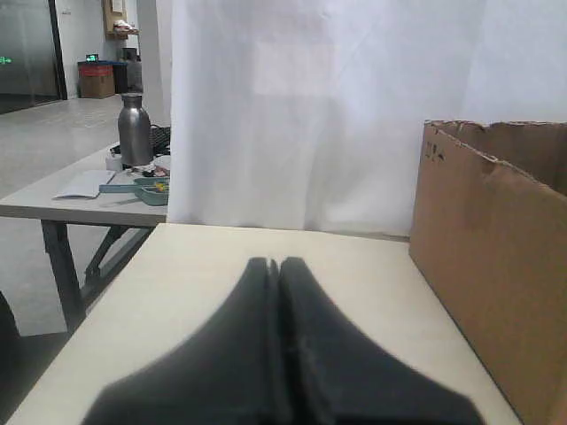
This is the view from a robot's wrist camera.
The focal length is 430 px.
Is the spot at pixel (114, 219) located more distant from the camera compared to the spot at pixel (411, 262)? Write 1 for yes and 0 for no.
1
When you look at this picture and think about how far things are from the camera, which would you say is nearer, the spot at pixel (366, 96) or the spot at pixel (101, 50)? Use a full sentence.
Between the spot at pixel (366, 96) and the spot at pixel (101, 50), the lens is nearest to the spot at pixel (366, 96).
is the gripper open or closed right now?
it looks closed or nearly closed, with just a thin gap between the dark fingertips.
Who's closer to the camera, the metal bottle located at (134, 129) or the spot at pixel (92, 74)? Use a full sentence.
For the metal bottle located at (134, 129) versus the spot at pixel (92, 74), closer to the camera is the metal bottle located at (134, 129).
100 centimeters: is the spot at pixel (291, 227) farther than that from the camera? Write 1 for yes and 0 for no.
0
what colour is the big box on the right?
it's brown.
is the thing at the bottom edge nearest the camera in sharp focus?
no, the dark shape at the bottom edge is blurry.
